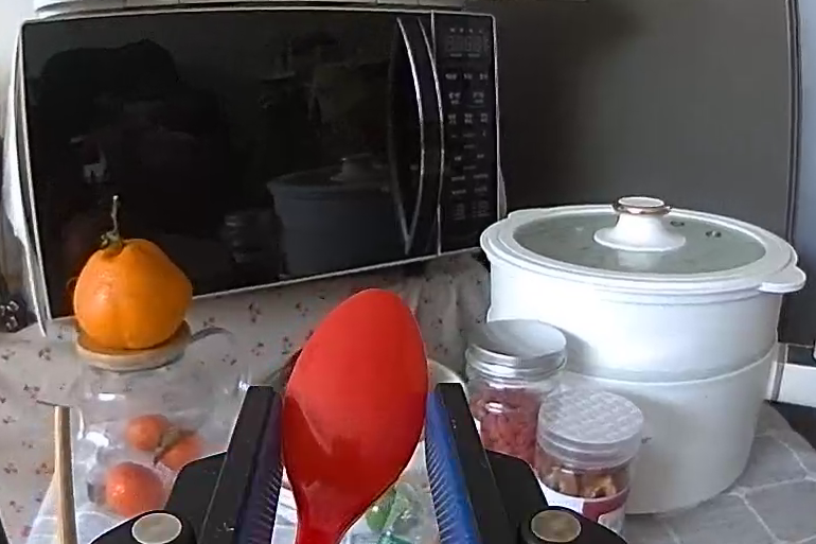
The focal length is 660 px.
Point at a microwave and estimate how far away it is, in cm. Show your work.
Pixel: (275, 140)
Endpoints: (244, 2), (276, 284)
Apparent size = √((276 − 244)² + (284 − 2)²) = 284 px
Actual size ≈ 24.6 cm
Distance from the camera = focal length × actual size ÷ apparent size = 660 × 24.6 ÷ 284 = 57.2 cm
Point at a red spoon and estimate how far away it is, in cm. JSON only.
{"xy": [356, 389], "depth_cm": 12.0}
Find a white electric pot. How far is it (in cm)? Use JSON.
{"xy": [662, 298], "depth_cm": 34.0}
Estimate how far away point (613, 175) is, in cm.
73.2
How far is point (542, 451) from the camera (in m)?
0.325
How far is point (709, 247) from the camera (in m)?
0.415
